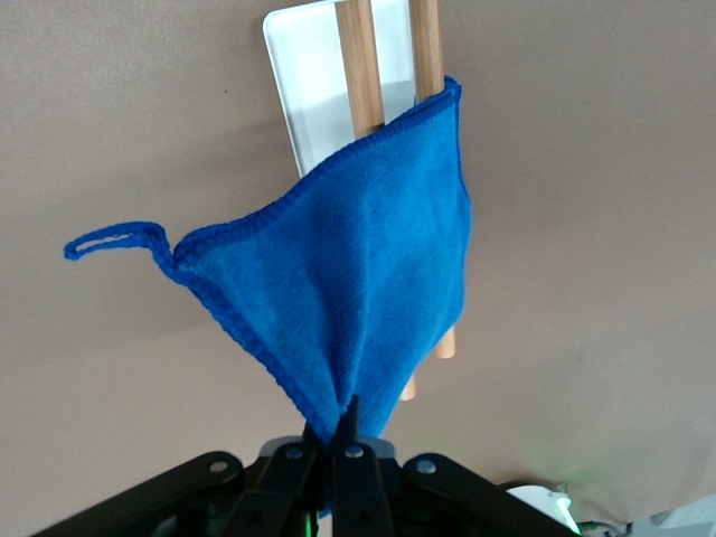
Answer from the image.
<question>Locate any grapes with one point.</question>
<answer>The camera can't see the grapes from here.</answer>
<question>Depth estimate for the towel at column 358, row 280, please. (in millimeters)</question>
<answer>184 millimeters, roughly.</answer>
<question>Give an estimate of the distance between pixel column 166, row 361 and pixel column 179, row 445. (in millimeters)</question>
<answer>Around 113 millimeters.</answer>
<question>Locate any bars and estimate the distance from the camera (millimeters).</question>
<answer>column 360, row 56, 270 millimeters</answer>
<question>What's the z-distance of pixel column 337, row 168 from the camera in millimeters?</question>
<answer>Approximately 182 millimeters.</answer>
